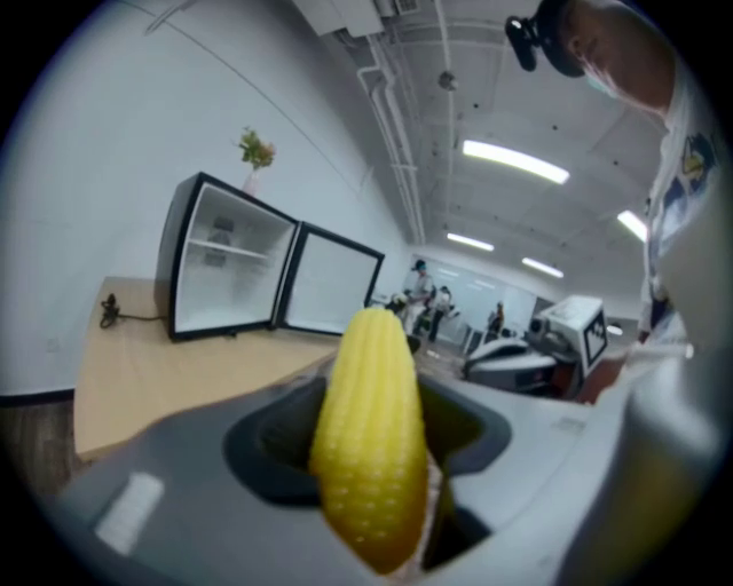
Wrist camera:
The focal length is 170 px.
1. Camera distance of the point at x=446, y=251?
4985 mm
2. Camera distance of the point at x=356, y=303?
831 mm
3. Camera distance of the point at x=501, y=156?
1289 mm
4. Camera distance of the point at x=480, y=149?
1344 mm
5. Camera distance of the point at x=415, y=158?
2151 mm
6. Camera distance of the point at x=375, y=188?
2671 mm
